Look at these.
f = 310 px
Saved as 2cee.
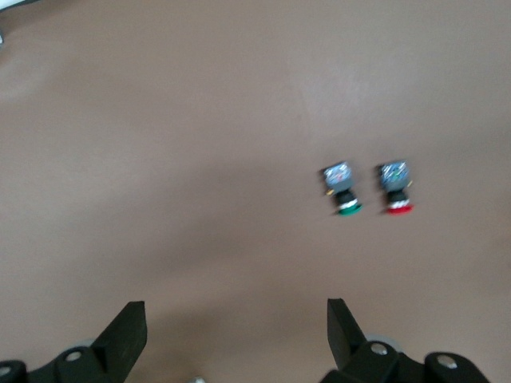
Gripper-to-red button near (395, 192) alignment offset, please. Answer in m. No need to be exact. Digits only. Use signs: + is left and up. [-0.22, 0.03]
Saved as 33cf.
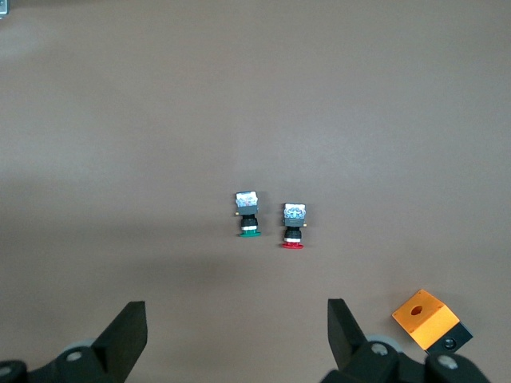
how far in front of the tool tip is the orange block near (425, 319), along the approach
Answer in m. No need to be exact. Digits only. 0.29
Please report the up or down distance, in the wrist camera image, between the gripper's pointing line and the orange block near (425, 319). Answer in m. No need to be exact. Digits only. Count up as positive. -0.17
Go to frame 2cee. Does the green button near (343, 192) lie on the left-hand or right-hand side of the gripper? right
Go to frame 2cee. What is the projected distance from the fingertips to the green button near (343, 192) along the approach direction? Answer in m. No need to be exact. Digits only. 0.31
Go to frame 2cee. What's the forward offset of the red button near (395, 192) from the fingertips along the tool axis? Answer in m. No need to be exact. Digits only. 0.30
